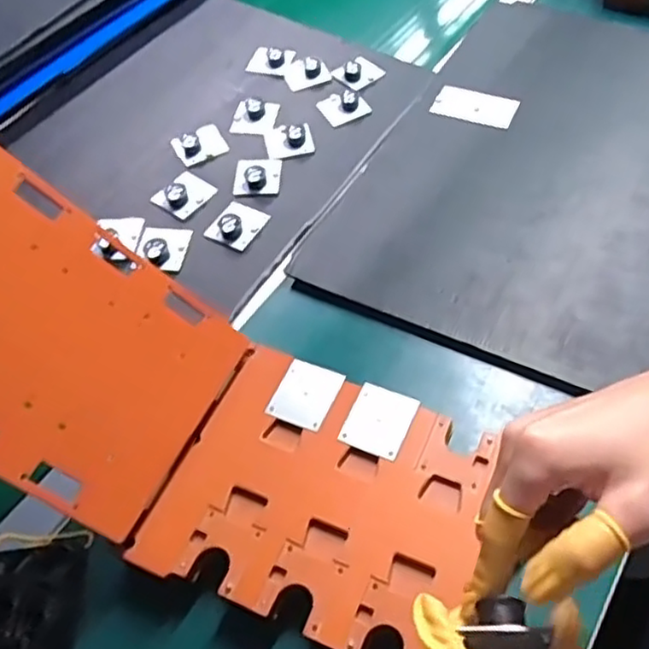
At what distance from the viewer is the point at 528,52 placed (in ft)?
2.315

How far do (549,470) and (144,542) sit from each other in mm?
294

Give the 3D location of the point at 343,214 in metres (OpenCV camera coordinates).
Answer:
(0.020, -0.110, 0.649)

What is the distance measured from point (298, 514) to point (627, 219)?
38.1cm

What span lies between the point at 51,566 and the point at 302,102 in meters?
0.493

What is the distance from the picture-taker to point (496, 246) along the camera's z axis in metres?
0.583

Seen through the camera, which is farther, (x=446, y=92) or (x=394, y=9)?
(x=394, y=9)

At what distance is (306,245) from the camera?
630 mm

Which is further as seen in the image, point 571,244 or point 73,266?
point 571,244

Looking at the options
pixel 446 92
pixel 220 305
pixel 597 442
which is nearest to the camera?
pixel 597 442

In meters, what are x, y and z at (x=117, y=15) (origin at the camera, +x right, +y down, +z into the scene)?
(-0.249, -0.377, 0.810)

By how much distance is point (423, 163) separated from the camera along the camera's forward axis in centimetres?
66.1

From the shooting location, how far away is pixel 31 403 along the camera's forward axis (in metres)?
0.441

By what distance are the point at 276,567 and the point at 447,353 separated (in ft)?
0.678

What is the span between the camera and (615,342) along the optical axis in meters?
0.505

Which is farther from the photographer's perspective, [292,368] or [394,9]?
[394,9]

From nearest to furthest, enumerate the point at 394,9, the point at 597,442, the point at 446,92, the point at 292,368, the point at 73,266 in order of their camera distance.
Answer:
the point at 597,442 → the point at 73,266 → the point at 292,368 → the point at 446,92 → the point at 394,9

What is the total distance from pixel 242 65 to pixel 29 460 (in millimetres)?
503

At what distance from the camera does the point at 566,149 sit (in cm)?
62.2

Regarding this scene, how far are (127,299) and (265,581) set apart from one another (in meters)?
0.206

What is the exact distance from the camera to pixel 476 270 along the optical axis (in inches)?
22.74

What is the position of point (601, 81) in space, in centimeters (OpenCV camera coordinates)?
(29.5, -25.9, 65.4)

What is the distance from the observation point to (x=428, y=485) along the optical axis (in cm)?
45.4
